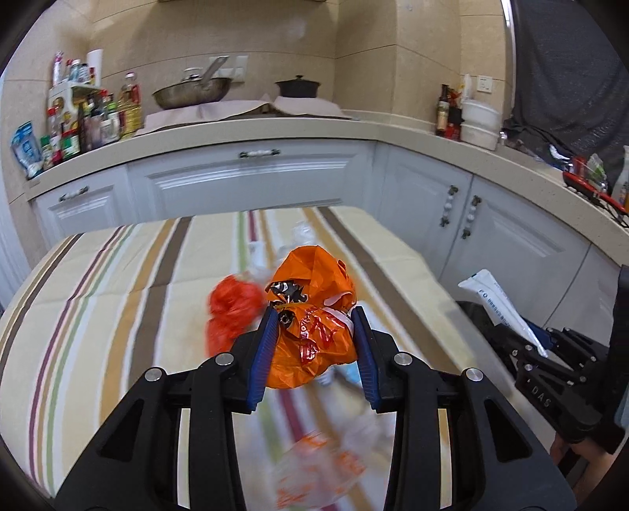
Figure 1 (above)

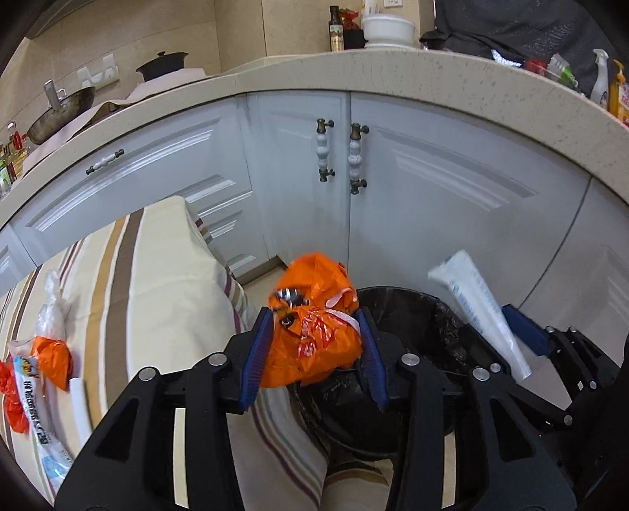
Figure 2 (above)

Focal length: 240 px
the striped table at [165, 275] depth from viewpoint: 20.0 centimetres
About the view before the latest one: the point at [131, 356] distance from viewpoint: 17.7 centimetres
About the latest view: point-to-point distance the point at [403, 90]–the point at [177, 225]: 31.2 centimetres
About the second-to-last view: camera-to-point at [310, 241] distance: 30.4 centimetres
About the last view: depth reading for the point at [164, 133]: 47.3 centimetres
